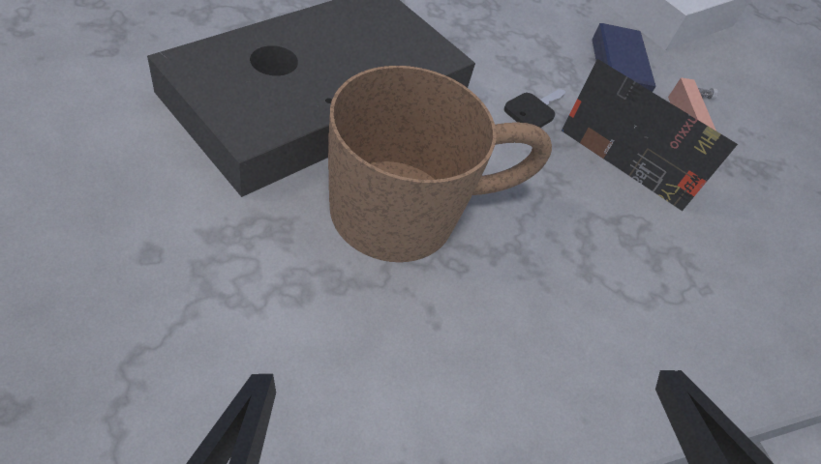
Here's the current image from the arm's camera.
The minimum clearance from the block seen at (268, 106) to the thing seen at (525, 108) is 2.6 centimeters.
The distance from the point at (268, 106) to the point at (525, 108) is 16.4 centimeters.
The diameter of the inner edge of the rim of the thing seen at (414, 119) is 7.2 centimeters.
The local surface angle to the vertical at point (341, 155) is 2 deg.
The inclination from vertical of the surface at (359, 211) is 4 deg.
